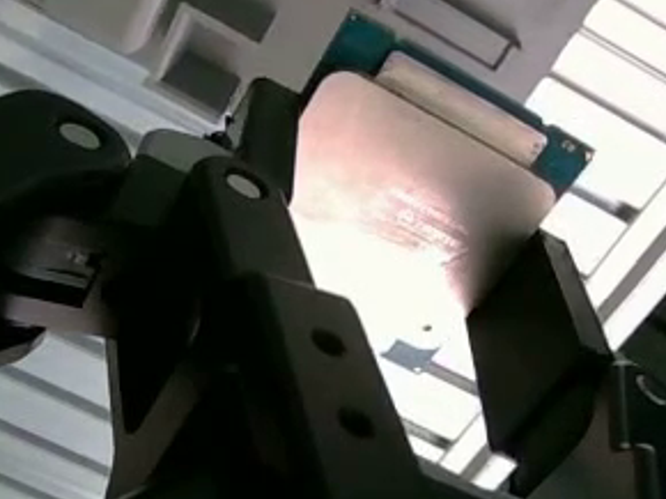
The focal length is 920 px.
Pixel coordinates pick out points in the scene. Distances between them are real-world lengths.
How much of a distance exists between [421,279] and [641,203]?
0.933ft

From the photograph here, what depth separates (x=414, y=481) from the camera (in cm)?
7.5

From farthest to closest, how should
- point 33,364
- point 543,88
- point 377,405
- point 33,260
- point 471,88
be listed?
point 33,364, point 543,88, point 471,88, point 33,260, point 377,405

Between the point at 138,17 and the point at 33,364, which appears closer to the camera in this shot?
the point at 138,17

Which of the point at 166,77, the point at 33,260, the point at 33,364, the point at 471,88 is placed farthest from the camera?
the point at 33,364

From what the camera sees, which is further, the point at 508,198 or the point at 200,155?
the point at 508,198

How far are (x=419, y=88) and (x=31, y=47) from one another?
0.998 ft

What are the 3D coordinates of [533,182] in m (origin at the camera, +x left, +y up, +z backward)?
(-0.031, 0.010, -0.142)

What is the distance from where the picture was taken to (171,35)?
1.112 ft

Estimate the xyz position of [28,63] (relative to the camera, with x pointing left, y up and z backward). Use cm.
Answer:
(13.4, 8.2, -40.1)

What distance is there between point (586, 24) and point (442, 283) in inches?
9.92

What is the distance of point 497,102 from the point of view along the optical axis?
5.47 inches

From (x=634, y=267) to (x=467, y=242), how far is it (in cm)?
29.9

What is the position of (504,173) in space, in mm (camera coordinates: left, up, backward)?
(-26, 12, -141)

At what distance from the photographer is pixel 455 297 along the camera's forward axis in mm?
154

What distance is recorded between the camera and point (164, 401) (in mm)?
97

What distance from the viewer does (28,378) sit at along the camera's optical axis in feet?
1.60

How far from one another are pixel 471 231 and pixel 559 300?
0.02 metres

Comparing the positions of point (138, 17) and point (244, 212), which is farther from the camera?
point (138, 17)

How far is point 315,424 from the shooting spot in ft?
0.25

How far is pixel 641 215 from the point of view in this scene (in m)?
0.41

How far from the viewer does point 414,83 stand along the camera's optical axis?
13.6 cm

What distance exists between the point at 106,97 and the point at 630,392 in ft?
1.09
